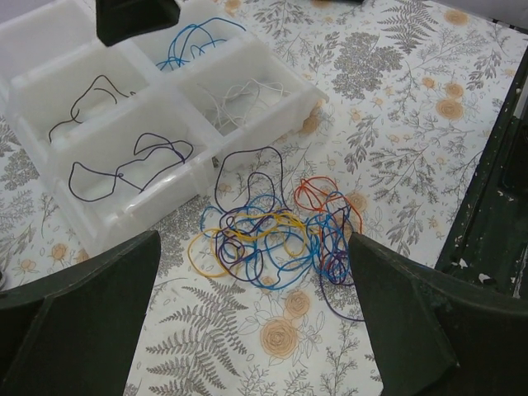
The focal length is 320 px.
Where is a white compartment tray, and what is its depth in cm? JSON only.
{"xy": [121, 135], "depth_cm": 39.0}
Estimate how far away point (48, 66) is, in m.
0.408
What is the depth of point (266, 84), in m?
0.488
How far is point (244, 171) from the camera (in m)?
0.432
